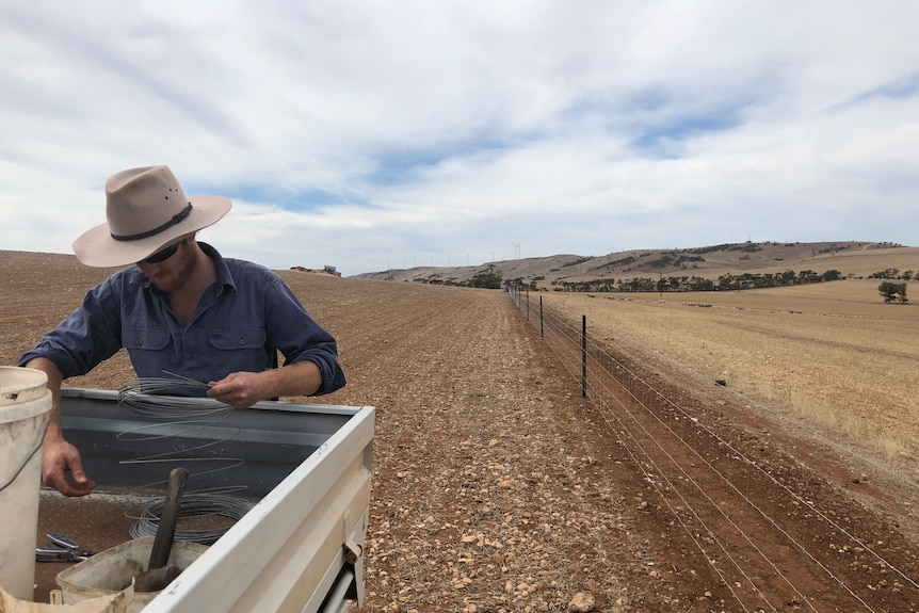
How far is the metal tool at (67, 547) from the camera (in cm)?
221.1
